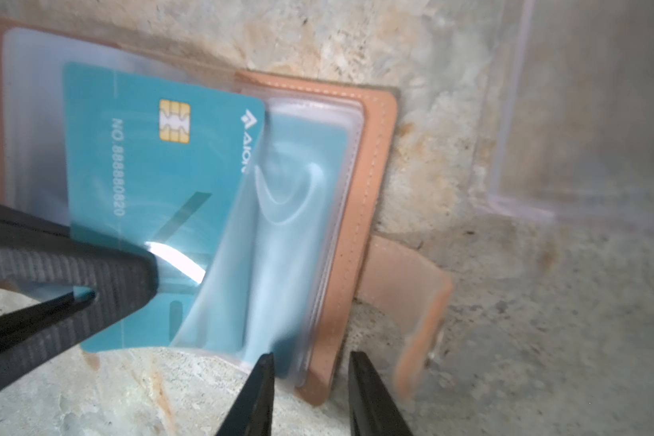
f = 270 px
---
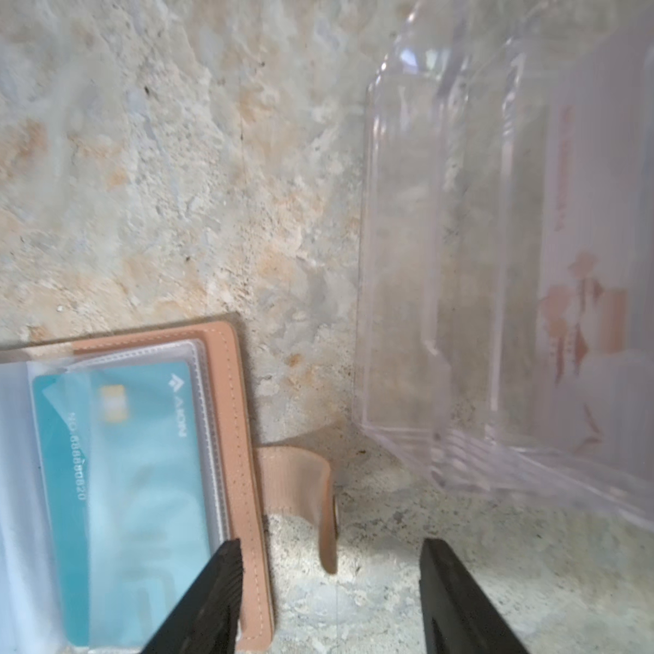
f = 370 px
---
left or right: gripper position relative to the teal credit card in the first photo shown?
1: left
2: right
2
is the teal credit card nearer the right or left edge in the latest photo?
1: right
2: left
2
